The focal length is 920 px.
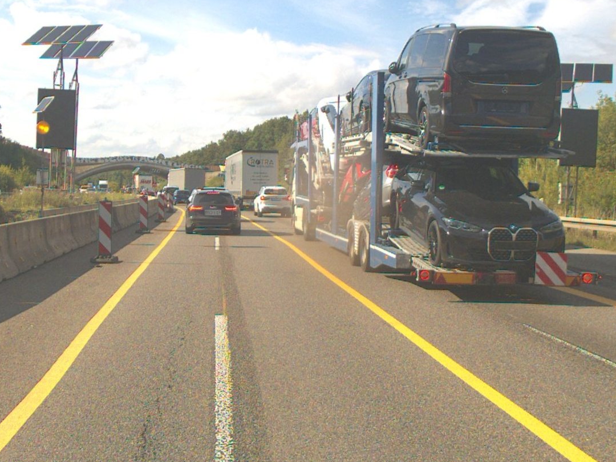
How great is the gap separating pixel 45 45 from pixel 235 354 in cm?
2657

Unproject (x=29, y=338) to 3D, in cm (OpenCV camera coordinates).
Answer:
(-283, 105, 921)

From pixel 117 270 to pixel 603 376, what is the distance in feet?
34.3

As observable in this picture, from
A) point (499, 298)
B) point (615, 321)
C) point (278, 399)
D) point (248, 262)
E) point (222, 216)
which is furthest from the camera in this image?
point (222, 216)

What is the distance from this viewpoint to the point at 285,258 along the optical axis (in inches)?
802

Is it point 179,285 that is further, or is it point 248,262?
point 248,262

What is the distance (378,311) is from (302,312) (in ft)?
3.30

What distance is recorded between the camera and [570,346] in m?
9.46

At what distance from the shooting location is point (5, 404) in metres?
6.35

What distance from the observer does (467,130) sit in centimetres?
1330

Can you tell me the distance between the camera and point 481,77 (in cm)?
1323

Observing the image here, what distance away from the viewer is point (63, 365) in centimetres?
775

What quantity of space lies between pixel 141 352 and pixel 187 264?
9589 mm

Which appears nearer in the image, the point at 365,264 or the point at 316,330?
the point at 316,330

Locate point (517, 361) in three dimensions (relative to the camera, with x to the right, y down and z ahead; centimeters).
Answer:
(187, 112, 855)

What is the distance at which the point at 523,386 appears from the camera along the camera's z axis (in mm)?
7524

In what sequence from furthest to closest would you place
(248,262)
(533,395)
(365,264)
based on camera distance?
(248,262)
(365,264)
(533,395)

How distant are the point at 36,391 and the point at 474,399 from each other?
3221 millimetres

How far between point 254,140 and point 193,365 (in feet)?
184

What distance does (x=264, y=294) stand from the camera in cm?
1336

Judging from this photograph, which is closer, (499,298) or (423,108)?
(499,298)

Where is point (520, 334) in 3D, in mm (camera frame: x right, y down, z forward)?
(2279, 1057, 10223)

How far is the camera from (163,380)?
7.32 metres
